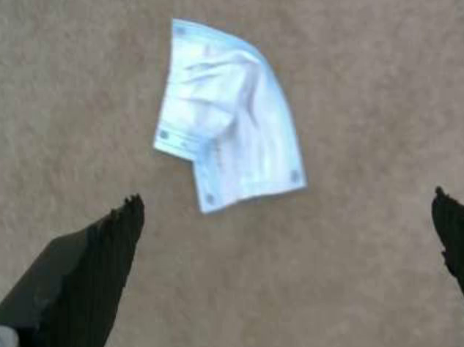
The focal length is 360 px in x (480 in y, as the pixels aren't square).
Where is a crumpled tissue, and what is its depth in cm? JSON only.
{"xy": [228, 134], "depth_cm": 29.3}
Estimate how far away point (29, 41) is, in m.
0.275
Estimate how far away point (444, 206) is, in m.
0.117
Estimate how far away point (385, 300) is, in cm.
31.0
